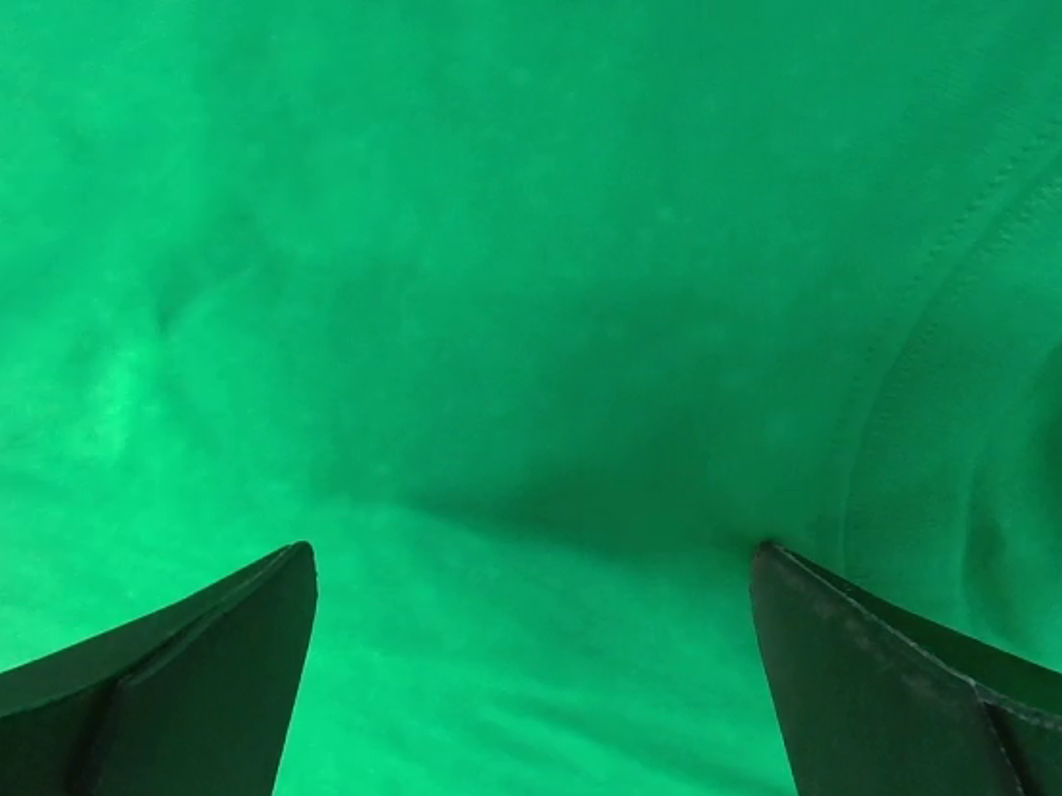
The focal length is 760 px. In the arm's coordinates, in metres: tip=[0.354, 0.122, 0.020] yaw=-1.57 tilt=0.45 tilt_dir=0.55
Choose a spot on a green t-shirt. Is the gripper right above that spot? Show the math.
Green t-shirt: pixel (530, 307)
Going straight down, the gripper lands at: (542, 540)
Gap right in the picture ≈ -0.001 m
Gap up in the picture ≈ 0.050 m
Picture right, in the arm's axes = (cos(yaw), sin(yaw)) = (cos(-1.57), sin(-1.57)) = (0.001, -1.000)
Picture up, in the arm's axes = (-sin(yaw), cos(yaw)) = (1.000, 0.001)
Move = gap right × picture right + gap up × picture up = -0.001 × (0.001, -1.000) + 0.050 × (1.000, 0.001) = (0.050, 0.001) m
Target = tip + move = (0.354, 0.122) + (0.050, 0.001) = (0.404, 0.123) m
Length of the move = √(0.050² + 0.001²) = 0.050 m
Lined up (within 0.02 m)? 0.050 ≥ 0.02, so no
